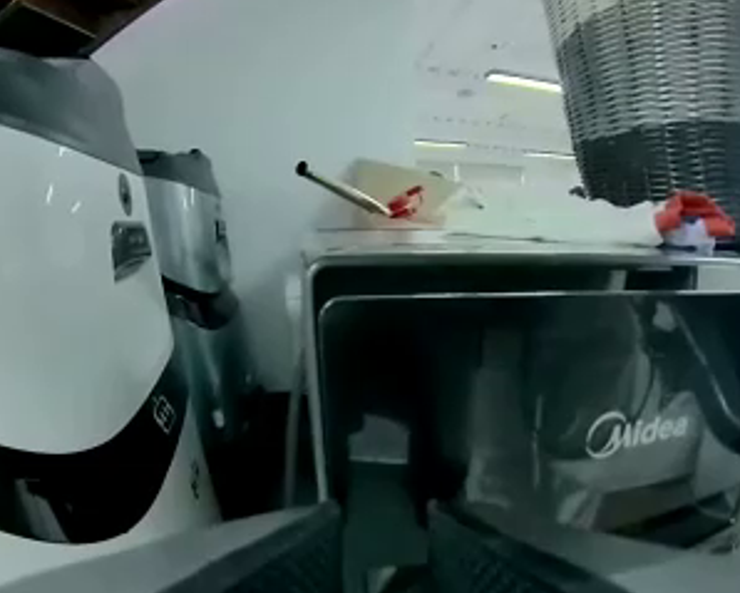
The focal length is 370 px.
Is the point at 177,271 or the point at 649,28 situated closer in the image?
the point at 649,28

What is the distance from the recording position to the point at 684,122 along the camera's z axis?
0.314m

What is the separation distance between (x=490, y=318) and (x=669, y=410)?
0.088 metres

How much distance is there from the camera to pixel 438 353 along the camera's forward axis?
0.115 m

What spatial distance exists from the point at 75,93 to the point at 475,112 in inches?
183.31

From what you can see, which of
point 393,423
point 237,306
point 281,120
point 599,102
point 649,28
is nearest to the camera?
point 393,423

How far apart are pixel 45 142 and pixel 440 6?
293.4cm

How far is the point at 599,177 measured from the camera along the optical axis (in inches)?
17.12

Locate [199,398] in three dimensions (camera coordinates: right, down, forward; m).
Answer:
(-0.461, 0.272, 0.942)

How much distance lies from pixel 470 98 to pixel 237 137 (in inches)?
133.07

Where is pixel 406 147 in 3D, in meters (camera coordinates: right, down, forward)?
(0.154, -0.649, 1.570)

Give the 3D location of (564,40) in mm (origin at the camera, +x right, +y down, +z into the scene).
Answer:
(266, -357, 429)

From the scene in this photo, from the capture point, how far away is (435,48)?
3050mm

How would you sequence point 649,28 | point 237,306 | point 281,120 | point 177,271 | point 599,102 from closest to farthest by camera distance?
1. point 649,28
2. point 599,102
3. point 177,271
4. point 237,306
5. point 281,120

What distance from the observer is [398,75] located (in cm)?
148.1

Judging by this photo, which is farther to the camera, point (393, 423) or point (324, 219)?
point (324, 219)

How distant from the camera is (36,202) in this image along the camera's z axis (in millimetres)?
253

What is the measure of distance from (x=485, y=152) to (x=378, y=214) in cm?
401.2

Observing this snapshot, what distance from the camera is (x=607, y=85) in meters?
0.380

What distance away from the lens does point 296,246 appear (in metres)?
1.528

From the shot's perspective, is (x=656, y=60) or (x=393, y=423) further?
(x=656, y=60)

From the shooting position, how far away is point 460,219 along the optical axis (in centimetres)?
42.9

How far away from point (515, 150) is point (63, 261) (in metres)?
5.016
